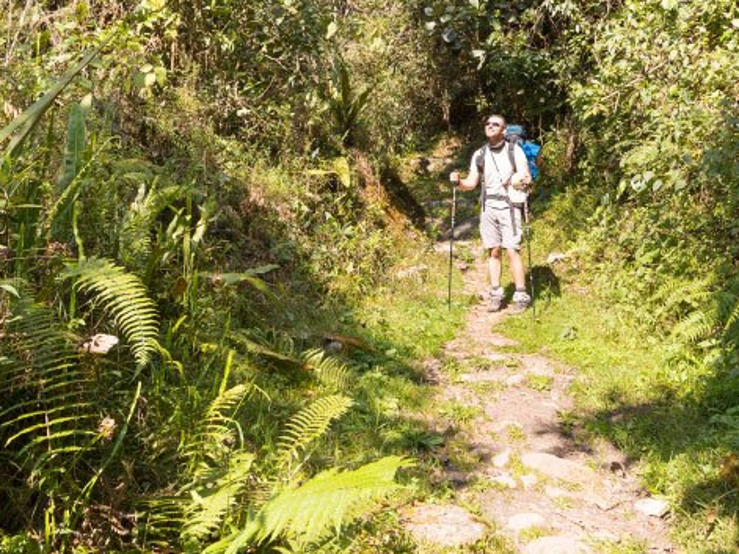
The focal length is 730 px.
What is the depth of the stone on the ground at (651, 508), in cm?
450.2
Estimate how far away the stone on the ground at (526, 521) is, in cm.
424.2
